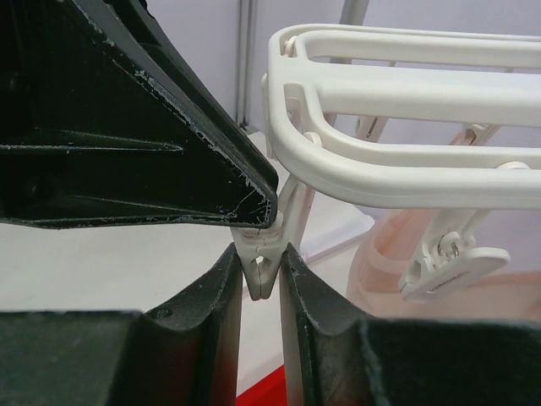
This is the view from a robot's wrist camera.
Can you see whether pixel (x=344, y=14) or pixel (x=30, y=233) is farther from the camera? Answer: pixel (x=30, y=233)
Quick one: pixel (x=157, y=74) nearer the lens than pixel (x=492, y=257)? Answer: yep
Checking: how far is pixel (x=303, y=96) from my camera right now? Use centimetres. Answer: 12 centimetres
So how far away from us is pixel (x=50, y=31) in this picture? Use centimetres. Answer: 8 centimetres
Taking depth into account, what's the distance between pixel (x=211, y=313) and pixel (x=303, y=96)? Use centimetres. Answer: 9 centimetres
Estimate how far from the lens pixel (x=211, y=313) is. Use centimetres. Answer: 7 centimetres
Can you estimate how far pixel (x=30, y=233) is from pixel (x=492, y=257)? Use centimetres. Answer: 63 centimetres
